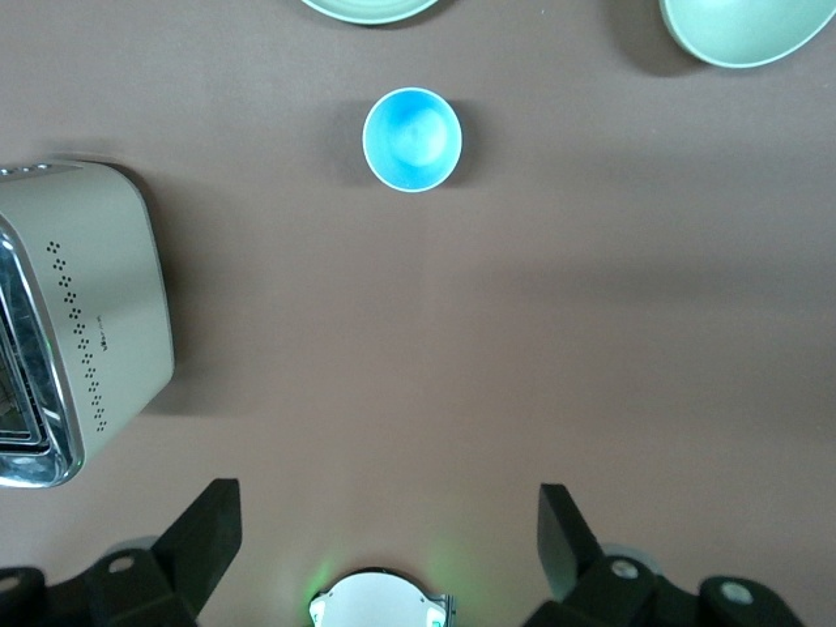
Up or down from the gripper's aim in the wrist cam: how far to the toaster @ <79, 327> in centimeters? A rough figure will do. Up: 4 cm
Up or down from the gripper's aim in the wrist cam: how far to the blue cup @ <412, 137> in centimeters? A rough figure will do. Up: 20 cm
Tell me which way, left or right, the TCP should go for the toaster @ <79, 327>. Left
